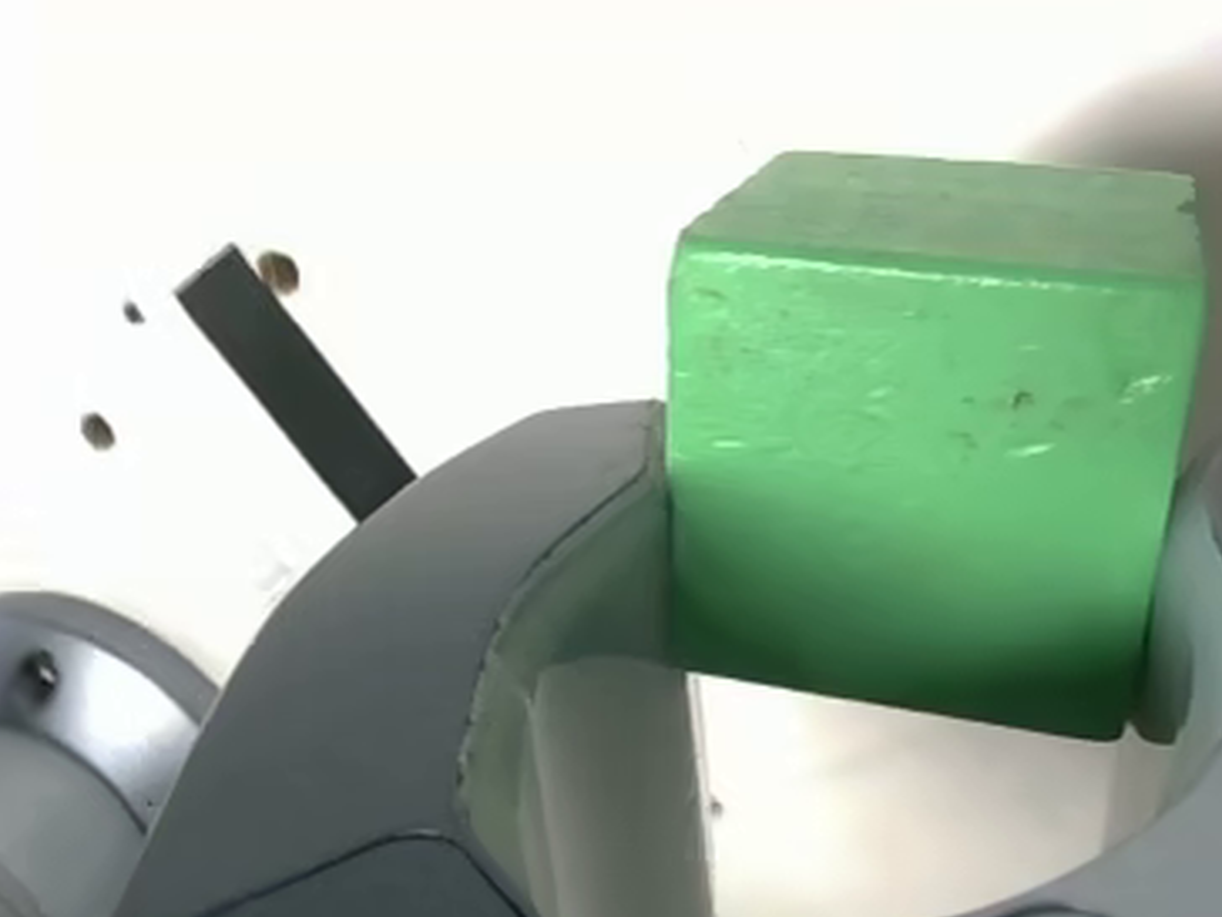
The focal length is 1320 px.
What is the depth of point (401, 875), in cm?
7.2
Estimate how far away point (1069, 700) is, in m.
0.102
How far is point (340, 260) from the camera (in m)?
0.243
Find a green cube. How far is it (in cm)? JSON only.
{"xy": [934, 441], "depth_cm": 9.6}
